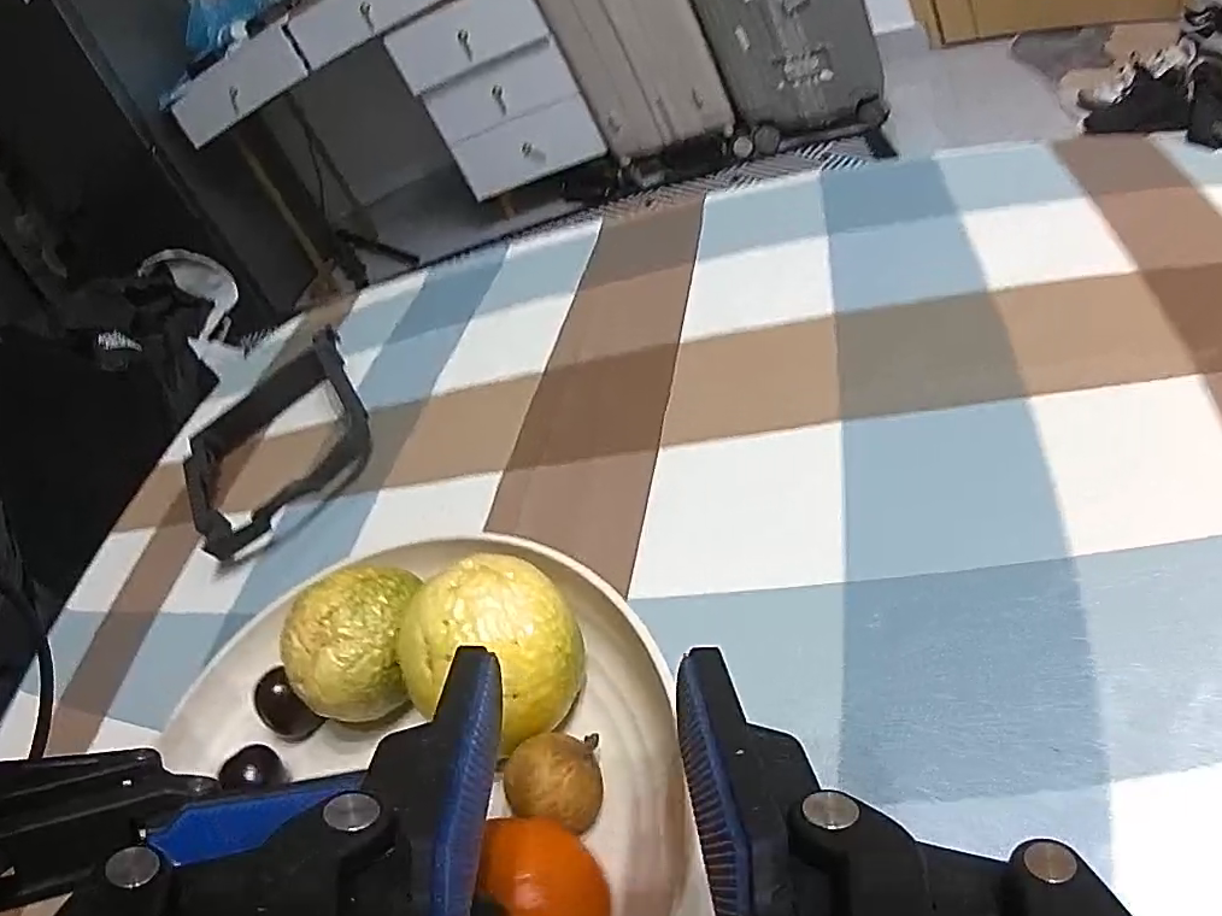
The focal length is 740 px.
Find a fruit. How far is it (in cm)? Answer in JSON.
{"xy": [494, 603], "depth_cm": 18.5}
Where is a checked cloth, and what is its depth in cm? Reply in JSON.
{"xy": [1044, 482], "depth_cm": 19.3}
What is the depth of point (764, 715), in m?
0.186
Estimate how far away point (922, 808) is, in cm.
15.0
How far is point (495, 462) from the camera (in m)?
0.312
